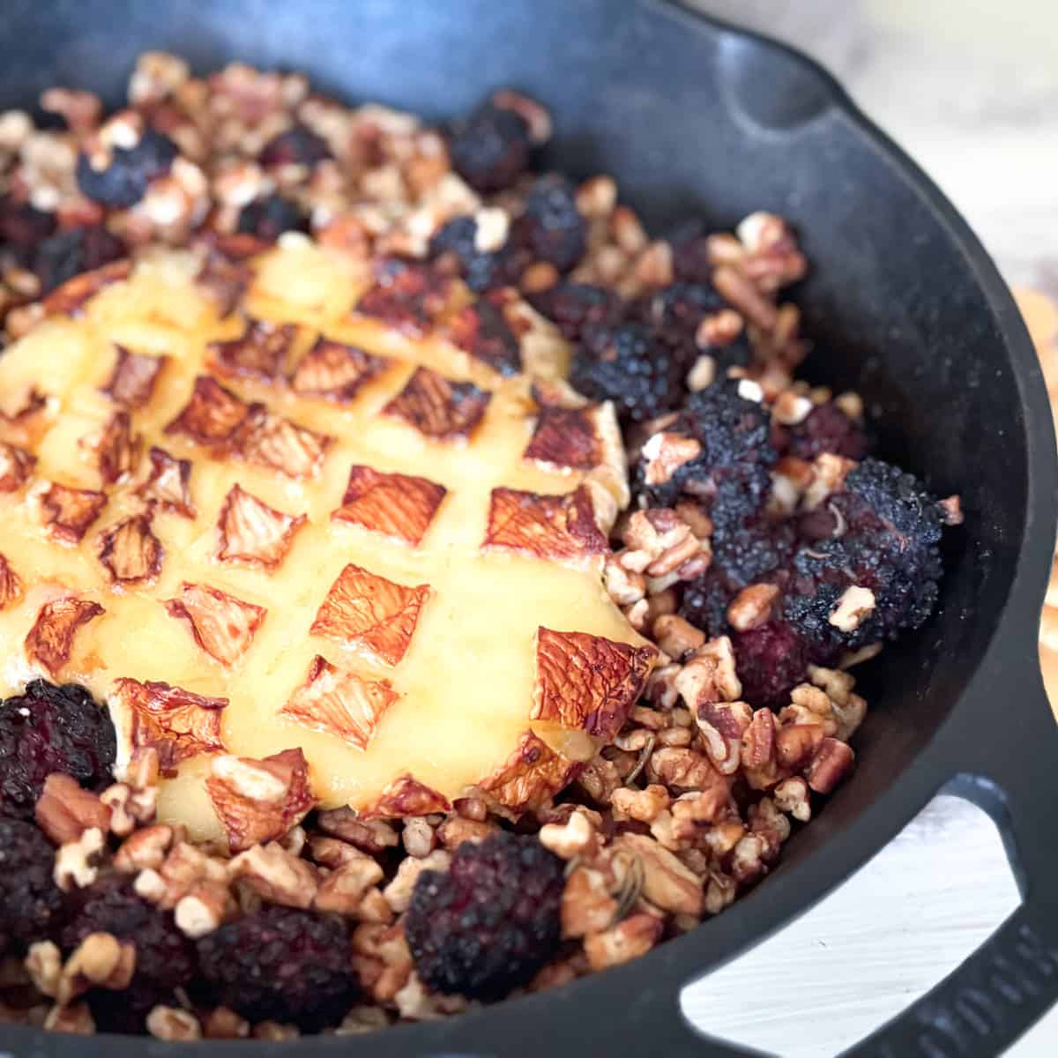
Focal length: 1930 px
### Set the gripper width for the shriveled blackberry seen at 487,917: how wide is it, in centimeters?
Probably around 2.1 centimeters.

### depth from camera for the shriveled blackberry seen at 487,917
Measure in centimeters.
26.8 centimeters, roughly.

